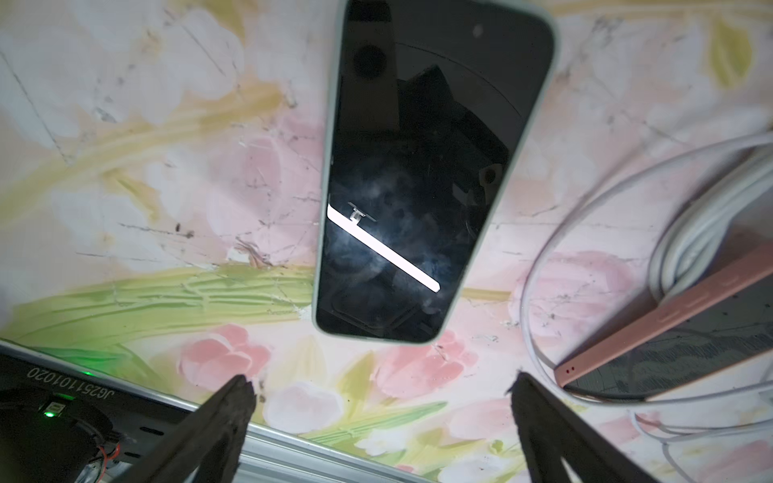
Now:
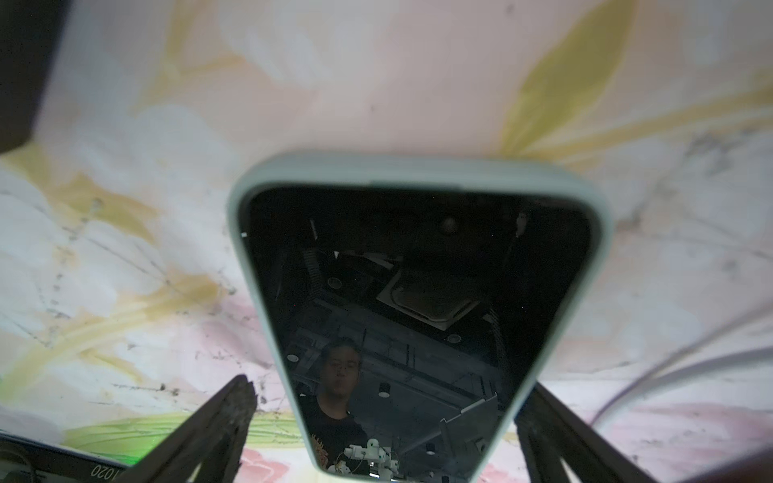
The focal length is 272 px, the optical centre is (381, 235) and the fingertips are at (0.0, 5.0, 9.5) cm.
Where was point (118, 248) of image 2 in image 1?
[207, 42]
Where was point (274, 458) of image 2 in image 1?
[259, 340]
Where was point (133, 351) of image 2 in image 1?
[166, 175]
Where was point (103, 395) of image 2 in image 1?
[100, 242]
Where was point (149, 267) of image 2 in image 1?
[228, 67]
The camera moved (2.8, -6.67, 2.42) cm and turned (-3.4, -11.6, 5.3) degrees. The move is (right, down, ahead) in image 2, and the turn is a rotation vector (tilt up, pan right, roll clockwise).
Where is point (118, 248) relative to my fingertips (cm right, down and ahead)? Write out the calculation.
In image 1: (207, 42)
Lens distortion: small
Without the rotation = (207, 42) rotated by (3.4, 11.6, -5.3) degrees = (255, 53)
Parallax in y = 53 - 248 = -195 px
Pixels from centre = 53 - 235 = -182 px
Depth = (focal length * move down - pixels from centre * move ahead) / parallax = (272 * (-6.67) - (-182) * 2.42) / (-195) = (-1814.24 - (-440.44)) / (-195) = -1373.8 / (-195) = 7.0 cm
Right of the camera = (x - centre x) * depth / focal length = (118 - 381) * 7.0 / 272 = -6.8 cm
Down from the camera = (y - centre y) * depth / focal length = (248 - 235) * 7.0 / 272 = 0.3 cm
From the fingertips = (right, down, depth) - fingertips = (-6.8, 0.3, 7.0) - (0.0, 5.0, 9.5) = (-6.8, -4.7, -2.5) cm
Between the fingers? no
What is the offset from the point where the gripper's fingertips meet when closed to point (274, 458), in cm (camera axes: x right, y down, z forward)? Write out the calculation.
In image 1: (259, 340)
Lens distortion: small
Without the rotation = (259, 340) rotated by (3.4, 11.6, -5.3) degrees = (331, 323)
Parallax in y = 323 - 458 = -135 px
Pixels from centre = 323 - 235 = 88 px
Depth = (focal length * move down - pixels from centre * move ahead) / parallax = (272 * (-6.67) - 88 * 2.42) / (-135) = (-1814.24 - 212.96) / (-135) = -2027.2 / (-135) = 15.0 cm
Right of the camera ~ -5.9 cm
Down from the camera ~ 11.6 cm
From the fingertips = (right, down, depth) - fingertips = (-5.9, 11.6, 15.0) - (0.0, 5.0, 9.5) = (-5.9, 6.6, 5.5) cm
Between the fingers? no
